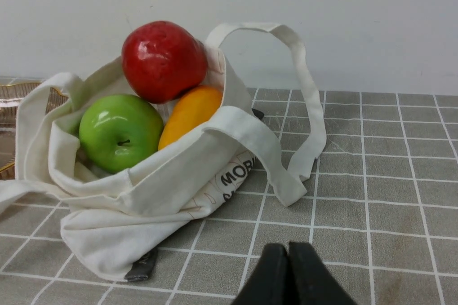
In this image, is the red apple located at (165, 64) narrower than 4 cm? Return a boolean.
false
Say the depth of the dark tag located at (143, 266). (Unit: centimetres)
about 31.6 cm
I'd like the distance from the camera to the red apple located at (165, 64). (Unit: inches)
about 15.2 in
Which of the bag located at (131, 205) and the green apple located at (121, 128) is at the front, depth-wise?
the bag
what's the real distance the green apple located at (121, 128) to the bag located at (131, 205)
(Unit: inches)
about 3.7 in
